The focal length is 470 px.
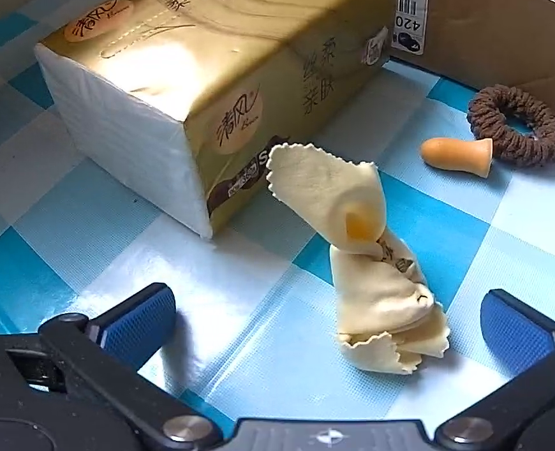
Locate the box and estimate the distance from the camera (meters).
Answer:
[499,25], 0.185 meters

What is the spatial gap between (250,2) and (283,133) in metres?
0.053

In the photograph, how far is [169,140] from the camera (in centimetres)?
14.1

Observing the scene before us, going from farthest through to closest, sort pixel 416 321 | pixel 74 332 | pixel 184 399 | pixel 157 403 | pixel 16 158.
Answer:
pixel 16 158 → pixel 184 399 → pixel 416 321 → pixel 74 332 → pixel 157 403

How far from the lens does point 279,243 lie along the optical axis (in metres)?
0.175

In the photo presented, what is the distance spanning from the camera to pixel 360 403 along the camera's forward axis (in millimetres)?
138

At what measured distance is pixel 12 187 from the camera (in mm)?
202

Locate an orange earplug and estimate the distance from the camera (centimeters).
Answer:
[458,152], 18.2 centimeters

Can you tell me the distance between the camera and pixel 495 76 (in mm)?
207

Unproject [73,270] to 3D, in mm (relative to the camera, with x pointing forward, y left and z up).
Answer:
(173, 80, -19)

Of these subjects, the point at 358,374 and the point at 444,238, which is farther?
the point at 444,238

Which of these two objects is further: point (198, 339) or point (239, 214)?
point (239, 214)

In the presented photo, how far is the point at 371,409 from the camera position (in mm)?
136

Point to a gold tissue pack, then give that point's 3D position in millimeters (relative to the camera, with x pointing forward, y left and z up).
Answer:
[219, 63], at (144, 19, 51)

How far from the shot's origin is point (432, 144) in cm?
18.7

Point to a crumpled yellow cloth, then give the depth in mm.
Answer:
[378, 254], 121 mm

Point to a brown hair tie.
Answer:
(517, 125)

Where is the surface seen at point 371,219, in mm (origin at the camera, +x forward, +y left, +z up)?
(116, -23, 1)

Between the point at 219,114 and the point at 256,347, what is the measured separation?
2.94 inches

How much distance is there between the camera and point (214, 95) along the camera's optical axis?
13.8 cm

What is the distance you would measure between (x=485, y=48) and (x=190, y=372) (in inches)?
7.47

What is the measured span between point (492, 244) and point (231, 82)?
11.2 cm
